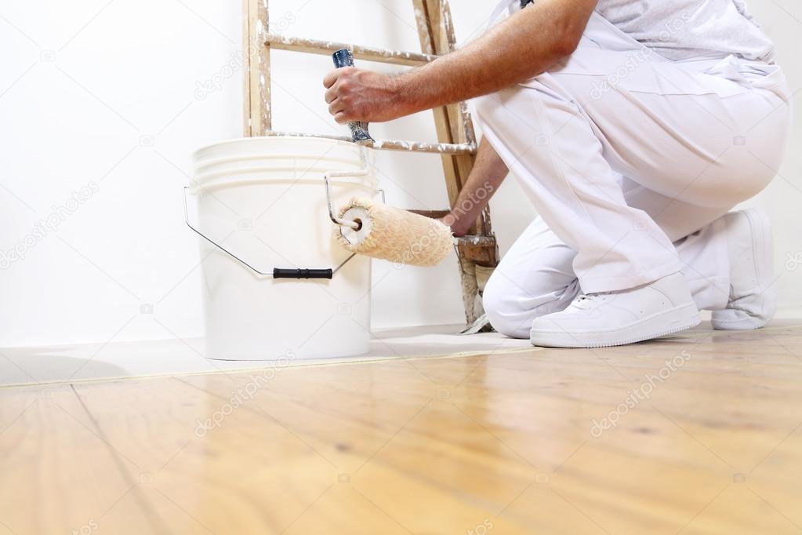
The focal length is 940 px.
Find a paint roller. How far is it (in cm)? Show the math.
Position in the image: (385, 219)
Endpoints: (334, 54), (411, 263)
Span in the image = √((411 − 334)² + (263 − 54)²) = 223 px
Real span ≈ 37.2 cm
Depth = focal length × real span / span in the image = 940 × 37.2 / 223 = 156.8 cm
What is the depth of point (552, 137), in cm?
155.5
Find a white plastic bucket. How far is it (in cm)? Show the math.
Position in the image: (279, 236)
Endpoints: (268, 138), (292, 358)
Span in the image = √((292 − 268)² + (358 − 138)²) = 221 px
Real span ≈ 36.8 cm
Depth = focal length × real span / span in the image = 940 × 36.8 / 221 = 156.5 cm
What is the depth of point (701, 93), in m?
1.542
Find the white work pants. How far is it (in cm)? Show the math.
Position in the image: (629, 172)
Endpoints: (485, 289), (774, 66)
Span in the image = √((774 − 485)² + (289 − 66)²) = 365 px
Real span ≈ 61.3 cm
Depth = focal length × real span / span in the image = 940 × 61.3 / 365 = 157.9 cm
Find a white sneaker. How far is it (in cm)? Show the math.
Position in the image: (619, 316)
Endpoints: (529, 335), (693, 301)
Span in the image = √((693 − 529)² + (335 − 301)²) = 167 px
Real span ≈ 27.6 cm
Depth = focal length × real span / span in the image = 940 × 27.6 / 167 = 155.4 cm
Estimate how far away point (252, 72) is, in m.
2.032
